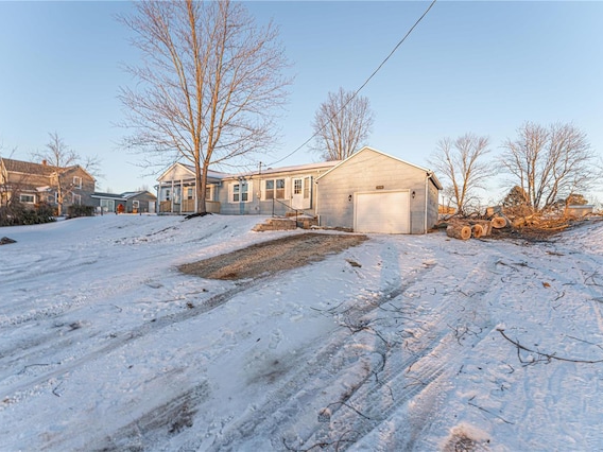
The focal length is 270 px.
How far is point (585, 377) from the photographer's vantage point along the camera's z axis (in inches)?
94.6

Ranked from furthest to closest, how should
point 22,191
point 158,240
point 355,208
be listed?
point 22,191, point 355,208, point 158,240

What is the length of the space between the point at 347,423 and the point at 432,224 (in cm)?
1284

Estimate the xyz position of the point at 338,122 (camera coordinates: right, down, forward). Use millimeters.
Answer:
(4324, -12146, 31845)

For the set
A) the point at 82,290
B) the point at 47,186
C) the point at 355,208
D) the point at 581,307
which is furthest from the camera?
the point at 47,186

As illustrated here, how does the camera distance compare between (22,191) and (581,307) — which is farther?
(22,191)

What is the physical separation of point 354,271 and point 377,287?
860 mm

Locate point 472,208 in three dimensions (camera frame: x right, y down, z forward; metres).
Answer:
(10.42, -1.06, 16.42)

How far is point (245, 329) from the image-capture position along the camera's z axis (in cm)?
328

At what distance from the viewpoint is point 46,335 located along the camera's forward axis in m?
3.17

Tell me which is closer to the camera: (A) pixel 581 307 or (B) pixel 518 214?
(A) pixel 581 307

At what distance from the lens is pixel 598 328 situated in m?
3.28

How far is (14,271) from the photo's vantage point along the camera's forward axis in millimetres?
5880

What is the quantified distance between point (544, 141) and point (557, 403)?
37021mm

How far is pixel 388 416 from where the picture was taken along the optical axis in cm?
201

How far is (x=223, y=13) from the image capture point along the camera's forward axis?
16.2 metres

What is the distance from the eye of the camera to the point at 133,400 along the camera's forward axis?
2.20 metres

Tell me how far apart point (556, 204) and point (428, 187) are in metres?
7.98

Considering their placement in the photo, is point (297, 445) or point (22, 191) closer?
point (297, 445)

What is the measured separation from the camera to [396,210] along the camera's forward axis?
1279cm

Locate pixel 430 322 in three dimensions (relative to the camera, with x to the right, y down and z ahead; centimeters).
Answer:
(167, 124, 350)

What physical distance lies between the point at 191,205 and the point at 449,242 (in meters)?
19.1

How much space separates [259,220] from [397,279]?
9003 millimetres
